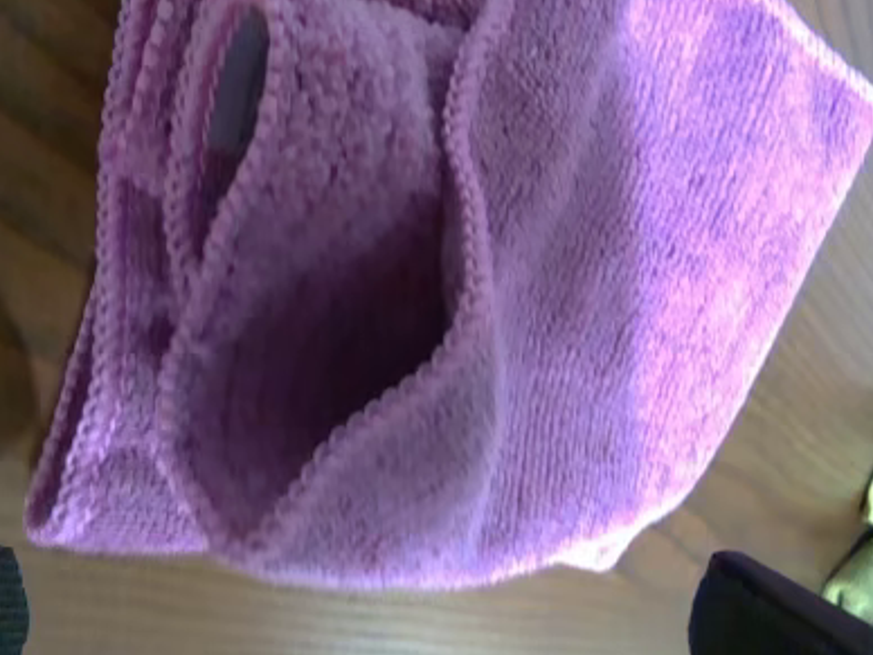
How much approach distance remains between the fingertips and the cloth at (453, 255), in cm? 2.3 centimeters
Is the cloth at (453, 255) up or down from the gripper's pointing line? up
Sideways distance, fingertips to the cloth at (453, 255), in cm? right 1.5 centimeters
